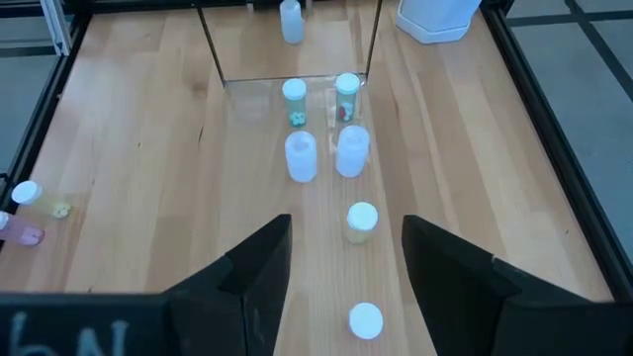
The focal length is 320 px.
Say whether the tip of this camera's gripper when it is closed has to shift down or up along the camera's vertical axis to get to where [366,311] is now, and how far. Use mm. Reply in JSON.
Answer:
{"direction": "down", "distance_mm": 90}

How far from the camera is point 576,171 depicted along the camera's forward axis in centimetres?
40.8

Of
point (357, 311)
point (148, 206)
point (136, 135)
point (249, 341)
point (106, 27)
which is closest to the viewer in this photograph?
point (249, 341)

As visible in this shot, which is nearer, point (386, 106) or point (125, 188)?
point (125, 188)

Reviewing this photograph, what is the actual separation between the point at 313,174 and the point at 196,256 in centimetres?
17.1

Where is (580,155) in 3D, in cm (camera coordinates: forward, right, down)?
(137.7, 114.7, -8.3)

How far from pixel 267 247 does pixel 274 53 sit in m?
0.513

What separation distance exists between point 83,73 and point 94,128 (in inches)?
4.92

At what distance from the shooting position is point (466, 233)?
38.9 centimetres

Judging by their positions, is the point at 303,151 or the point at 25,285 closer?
the point at 303,151

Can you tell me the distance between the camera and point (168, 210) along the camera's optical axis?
0.409 metres

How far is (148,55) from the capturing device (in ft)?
1.779

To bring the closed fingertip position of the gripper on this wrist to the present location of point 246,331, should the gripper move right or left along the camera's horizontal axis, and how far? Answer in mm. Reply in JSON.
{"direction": "left", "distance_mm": 24}

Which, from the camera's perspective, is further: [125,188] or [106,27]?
[106,27]

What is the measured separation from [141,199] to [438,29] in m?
0.513

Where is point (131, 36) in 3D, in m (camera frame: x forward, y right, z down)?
(0.567, -0.332, -0.248)

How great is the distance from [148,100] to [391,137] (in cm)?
37.4

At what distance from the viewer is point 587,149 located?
139.1 centimetres

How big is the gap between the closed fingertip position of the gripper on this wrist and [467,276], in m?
0.046

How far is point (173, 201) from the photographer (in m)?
0.414

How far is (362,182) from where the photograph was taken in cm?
37.5

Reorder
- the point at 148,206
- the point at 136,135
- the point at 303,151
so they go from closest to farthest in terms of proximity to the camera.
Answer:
1. the point at 303,151
2. the point at 148,206
3. the point at 136,135

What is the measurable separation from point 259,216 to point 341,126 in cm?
15.5

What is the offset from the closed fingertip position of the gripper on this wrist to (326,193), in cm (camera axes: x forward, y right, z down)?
(26.1, 0.1, 0.3)

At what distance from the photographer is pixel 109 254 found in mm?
384

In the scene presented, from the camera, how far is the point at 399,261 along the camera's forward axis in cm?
37.3

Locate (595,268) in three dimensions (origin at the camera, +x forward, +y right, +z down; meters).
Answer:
(0.366, 0.324, 0.108)
